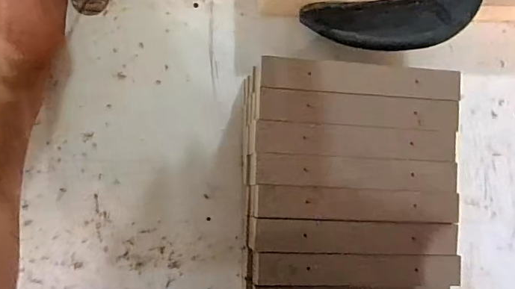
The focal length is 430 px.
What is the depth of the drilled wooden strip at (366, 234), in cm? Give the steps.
Edge pixels: (248, 234), (457, 241)
Physical size ≈ 17.2 cm
Size in the image = √((457 - 248)² + (241 - 234)²) = 209 px
Depth = focal length · physical size / size in the image = 430 · 17.2 / 209 = 35.4 cm
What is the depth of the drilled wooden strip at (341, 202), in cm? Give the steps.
Edge pixels: (250, 201), (458, 208)
Physical size ≈ 17.1 cm
Size in the image = √((458 - 250)² + (208 - 201)²) = 208 px
Depth = focal length · physical size / size in the image = 430 · 17.1 / 208 = 35.4 cm
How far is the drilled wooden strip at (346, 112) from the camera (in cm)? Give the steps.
Edge pixels: (259, 103), (458, 116)
Physical size ≈ 16.7 cm
Size in the image = √((458 - 259)² + (116 - 103)²) = 199 px
Depth = focal length · physical size / size in the image = 430 · 16.7 / 199 = 36.1 cm
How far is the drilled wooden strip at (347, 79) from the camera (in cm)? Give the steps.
Edge pixels: (258, 71), (459, 86)
Physical size ≈ 16.9 cm
Size in the image = √((459 - 258)² + (86 - 71)²) = 202 px
Depth = focal length · physical size / size in the image = 430 · 16.9 / 202 = 36.0 cm
